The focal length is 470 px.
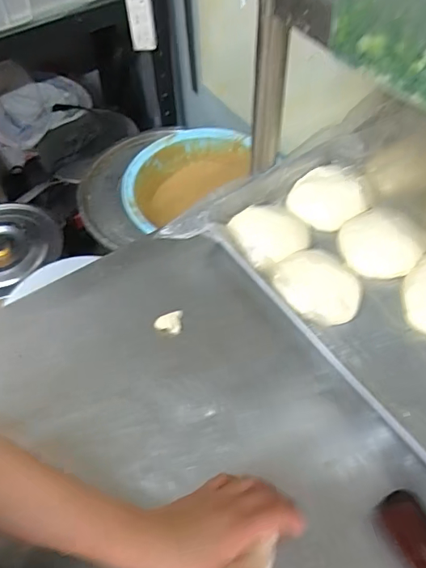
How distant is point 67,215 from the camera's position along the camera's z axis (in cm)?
156.5

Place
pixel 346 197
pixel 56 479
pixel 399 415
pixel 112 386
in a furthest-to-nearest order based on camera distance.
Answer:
pixel 346 197
pixel 112 386
pixel 399 415
pixel 56 479

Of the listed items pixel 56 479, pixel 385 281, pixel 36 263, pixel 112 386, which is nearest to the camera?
pixel 56 479

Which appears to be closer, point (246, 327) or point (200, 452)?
point (200, 452)

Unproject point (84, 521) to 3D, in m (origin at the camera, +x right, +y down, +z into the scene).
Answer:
(-0.093, 0.172, 0.333)

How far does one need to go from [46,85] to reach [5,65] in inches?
5.42

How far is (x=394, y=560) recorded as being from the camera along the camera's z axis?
1.362 feet

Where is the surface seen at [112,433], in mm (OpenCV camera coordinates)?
(-107, 159, 494)

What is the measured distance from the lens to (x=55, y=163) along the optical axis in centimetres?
150.7

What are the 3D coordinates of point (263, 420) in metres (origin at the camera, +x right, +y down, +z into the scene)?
(0.054, 0.147, 0.498)

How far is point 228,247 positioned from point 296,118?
25.04 inches

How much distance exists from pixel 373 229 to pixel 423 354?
0.590ft

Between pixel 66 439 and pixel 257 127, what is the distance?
0.439 metres

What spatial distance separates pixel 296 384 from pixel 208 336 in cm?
12.2

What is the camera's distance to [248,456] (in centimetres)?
47.9

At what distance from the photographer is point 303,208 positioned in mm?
672

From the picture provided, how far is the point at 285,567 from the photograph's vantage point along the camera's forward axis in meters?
0.419

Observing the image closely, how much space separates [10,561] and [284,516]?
262 millimetres

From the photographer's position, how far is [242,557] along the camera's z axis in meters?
0.374

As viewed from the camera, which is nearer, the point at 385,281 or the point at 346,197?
the point at 385,281

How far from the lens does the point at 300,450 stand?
0.474m

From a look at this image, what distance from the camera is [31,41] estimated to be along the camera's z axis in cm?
115.8
